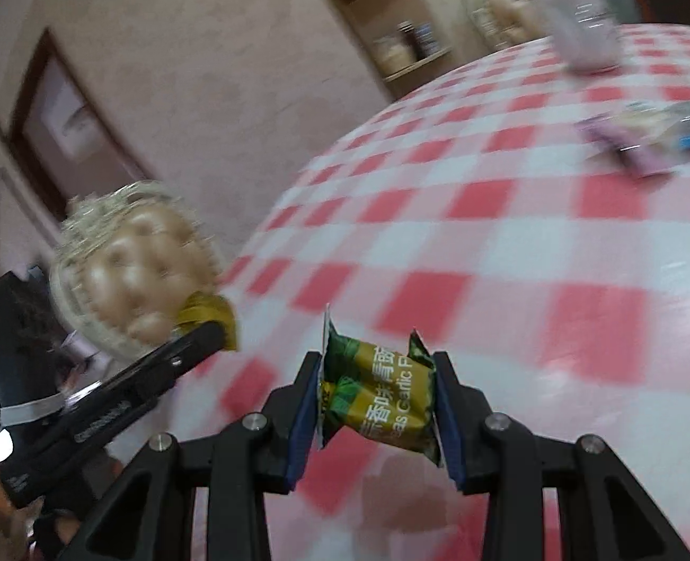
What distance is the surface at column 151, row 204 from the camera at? 80 centimetres
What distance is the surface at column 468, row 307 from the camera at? 18 centimetres
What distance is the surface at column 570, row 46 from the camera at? 27 centimetres
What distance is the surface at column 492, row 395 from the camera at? 14 centimetres
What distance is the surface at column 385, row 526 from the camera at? 12 centimetres
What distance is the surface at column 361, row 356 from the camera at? 11 centimetres
